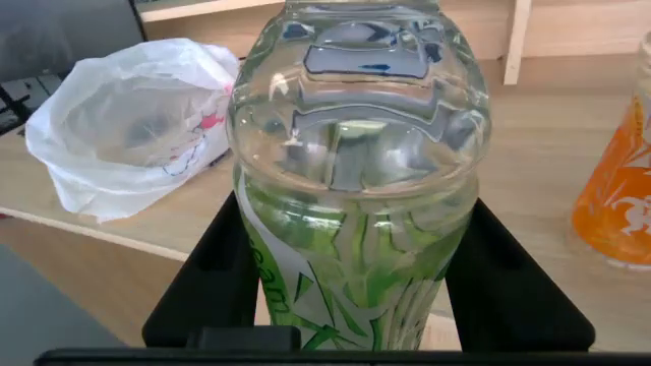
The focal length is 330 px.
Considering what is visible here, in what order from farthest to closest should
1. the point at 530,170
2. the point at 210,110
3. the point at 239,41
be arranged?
the point at 239,41 → the point at 210,110 → the point at 530,170

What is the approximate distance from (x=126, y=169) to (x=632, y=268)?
1.970 feet

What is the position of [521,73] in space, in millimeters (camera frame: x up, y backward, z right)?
(169, -519, 309)

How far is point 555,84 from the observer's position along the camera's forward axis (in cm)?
47.6

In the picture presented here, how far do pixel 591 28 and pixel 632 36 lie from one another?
0.171ft

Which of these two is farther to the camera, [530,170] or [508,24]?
[508,24]

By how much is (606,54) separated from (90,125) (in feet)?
2.664

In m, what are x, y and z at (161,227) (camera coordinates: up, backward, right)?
(-0.058, -0.431, -0.207)

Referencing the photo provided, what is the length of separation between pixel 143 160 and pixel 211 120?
0.441 ft

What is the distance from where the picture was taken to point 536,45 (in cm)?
53.3

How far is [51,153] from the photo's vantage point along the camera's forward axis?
483 millimetres

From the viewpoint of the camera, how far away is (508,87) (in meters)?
0.498

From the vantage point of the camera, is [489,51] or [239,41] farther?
[239,41]

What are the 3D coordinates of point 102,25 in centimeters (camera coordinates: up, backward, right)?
(33.3, -71.1, -46.7)

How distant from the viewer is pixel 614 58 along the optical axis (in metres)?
0.488

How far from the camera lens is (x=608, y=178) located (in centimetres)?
23.4

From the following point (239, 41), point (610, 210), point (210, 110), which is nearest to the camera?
point (610, 210)

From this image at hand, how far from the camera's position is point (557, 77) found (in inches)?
19.20

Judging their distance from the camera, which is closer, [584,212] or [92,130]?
[584,212]

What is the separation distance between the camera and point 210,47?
0.576 meters

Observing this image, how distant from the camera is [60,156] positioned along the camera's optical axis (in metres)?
0.487

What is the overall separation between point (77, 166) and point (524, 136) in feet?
1.994

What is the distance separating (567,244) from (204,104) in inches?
23.77
